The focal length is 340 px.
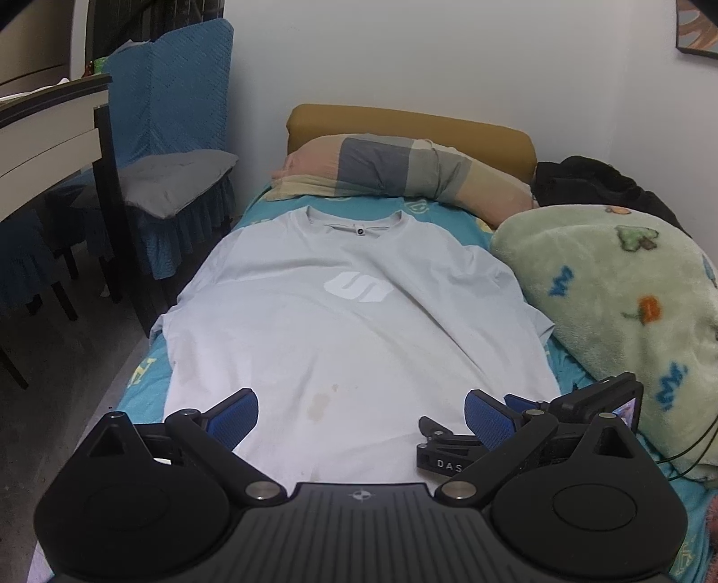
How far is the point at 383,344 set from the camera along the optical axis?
381 millimetres

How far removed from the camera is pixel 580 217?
44.3 cm

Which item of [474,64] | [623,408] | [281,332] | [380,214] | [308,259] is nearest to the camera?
[623,408]

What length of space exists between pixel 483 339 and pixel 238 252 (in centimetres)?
36.7

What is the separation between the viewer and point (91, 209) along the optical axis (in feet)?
2.234

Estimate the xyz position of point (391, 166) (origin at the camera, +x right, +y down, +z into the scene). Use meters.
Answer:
(0.069, -0.338, 0.724)

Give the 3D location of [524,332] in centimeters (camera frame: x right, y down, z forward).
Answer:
(22.0, 2.8, 41.3)

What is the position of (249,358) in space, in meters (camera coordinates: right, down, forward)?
(-0.123, 0.051, 0.349)

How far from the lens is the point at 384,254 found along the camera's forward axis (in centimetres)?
50.5

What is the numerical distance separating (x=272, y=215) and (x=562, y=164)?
3.018 ft

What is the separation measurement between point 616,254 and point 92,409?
3.928ft

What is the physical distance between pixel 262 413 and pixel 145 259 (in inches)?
28.86

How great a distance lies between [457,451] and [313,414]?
0.466 feet

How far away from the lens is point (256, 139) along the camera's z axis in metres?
1.081

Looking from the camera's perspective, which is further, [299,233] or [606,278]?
[299,233]

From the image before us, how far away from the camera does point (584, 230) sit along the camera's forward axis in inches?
16.97

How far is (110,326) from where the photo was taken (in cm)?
88.3

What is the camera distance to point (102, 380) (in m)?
0.728

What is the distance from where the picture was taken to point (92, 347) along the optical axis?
2.638ft

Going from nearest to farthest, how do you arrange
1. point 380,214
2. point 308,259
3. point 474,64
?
point 308,259, point 380,214, point 474,64

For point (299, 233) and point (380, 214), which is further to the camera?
point (380, 214)

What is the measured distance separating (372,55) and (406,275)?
2.876ft

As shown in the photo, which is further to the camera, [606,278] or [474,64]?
[474,64]
